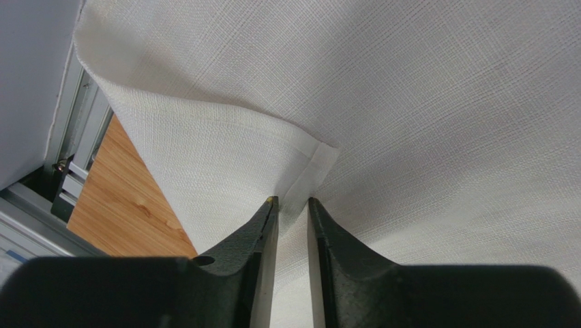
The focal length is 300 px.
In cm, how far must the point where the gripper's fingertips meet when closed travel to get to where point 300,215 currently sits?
0.9

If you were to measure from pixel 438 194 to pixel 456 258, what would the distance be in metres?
0.05

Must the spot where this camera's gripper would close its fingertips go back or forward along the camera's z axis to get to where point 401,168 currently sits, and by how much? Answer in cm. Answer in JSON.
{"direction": "back", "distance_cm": 2.2}

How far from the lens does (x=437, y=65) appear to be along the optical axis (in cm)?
10.1

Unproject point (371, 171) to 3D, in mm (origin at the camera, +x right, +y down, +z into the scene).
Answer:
(34, 2, 132)

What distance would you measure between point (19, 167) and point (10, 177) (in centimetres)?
1.1

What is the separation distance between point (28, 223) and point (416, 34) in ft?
1.08

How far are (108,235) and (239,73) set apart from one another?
187mm

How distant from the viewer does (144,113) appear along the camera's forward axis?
0.13 m

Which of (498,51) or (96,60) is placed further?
(96,60)

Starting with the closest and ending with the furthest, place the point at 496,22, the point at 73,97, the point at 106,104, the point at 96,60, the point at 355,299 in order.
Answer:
the point at 355,299 < the point at 496,22 < the point at 96,60 < the point at 106,104 < the point at 73,97

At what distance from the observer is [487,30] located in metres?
0.09

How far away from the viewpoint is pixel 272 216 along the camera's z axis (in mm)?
115

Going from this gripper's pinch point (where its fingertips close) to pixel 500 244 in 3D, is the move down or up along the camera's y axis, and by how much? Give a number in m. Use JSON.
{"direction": "down", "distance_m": 0.019}

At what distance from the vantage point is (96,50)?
0.398ft

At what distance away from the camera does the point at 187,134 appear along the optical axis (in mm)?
135

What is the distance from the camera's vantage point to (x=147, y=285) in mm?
31

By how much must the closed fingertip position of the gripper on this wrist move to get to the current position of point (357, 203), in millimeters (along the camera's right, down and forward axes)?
(32, 0, -6)

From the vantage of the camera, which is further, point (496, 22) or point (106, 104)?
point (106, 104)

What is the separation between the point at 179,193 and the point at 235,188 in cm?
3.2

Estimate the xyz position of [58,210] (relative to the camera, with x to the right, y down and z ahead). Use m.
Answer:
(-0.211, 0.039, 0.259)

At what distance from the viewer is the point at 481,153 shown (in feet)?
0.38

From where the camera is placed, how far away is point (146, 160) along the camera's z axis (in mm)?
146

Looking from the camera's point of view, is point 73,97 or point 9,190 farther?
point 9,190

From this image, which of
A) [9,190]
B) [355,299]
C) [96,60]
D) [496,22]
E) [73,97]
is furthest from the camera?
[9,190]

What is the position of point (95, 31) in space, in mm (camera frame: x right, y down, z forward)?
(-82, -56, 119)

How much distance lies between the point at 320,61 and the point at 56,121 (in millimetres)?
242
